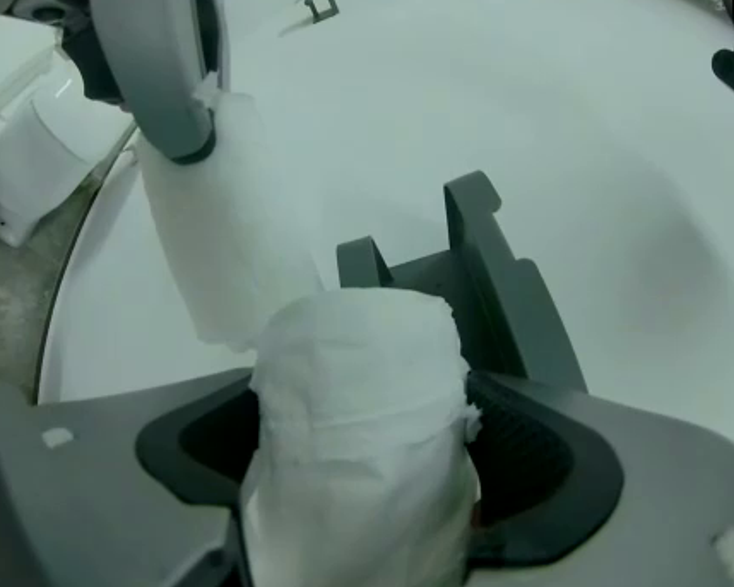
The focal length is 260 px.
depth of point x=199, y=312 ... 11.6cm
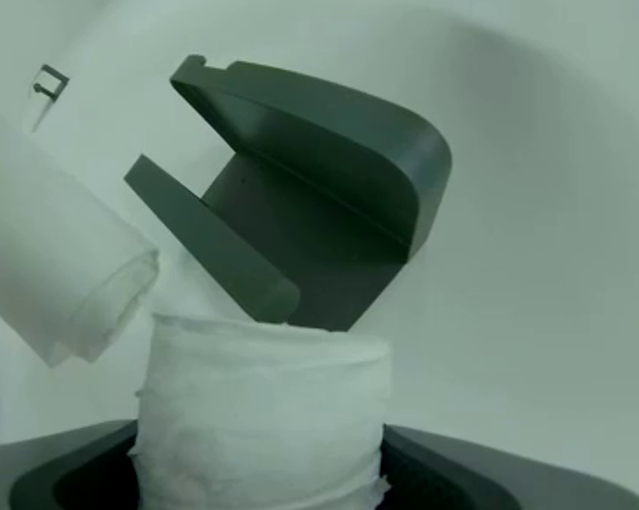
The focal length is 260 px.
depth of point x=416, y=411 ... 13.6cm
